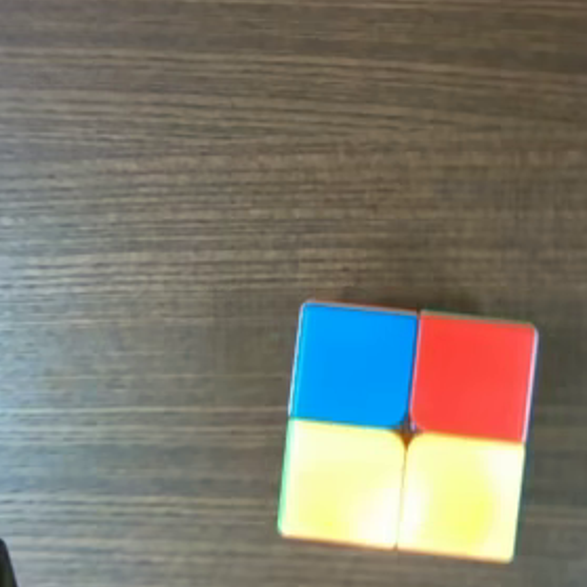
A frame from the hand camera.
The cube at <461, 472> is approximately 2.5 cm in width.
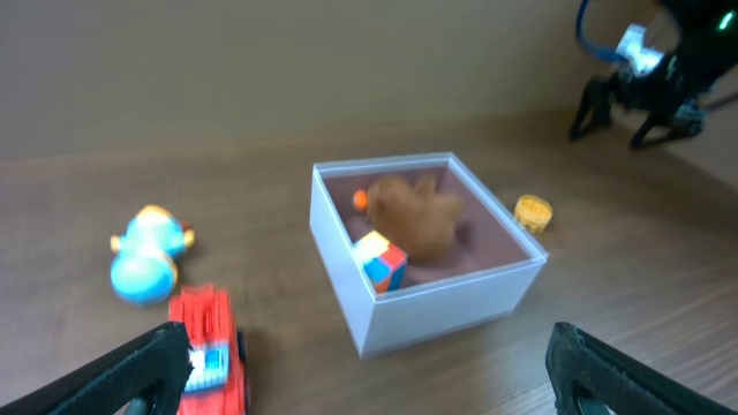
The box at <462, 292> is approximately 21.4 cm in width.
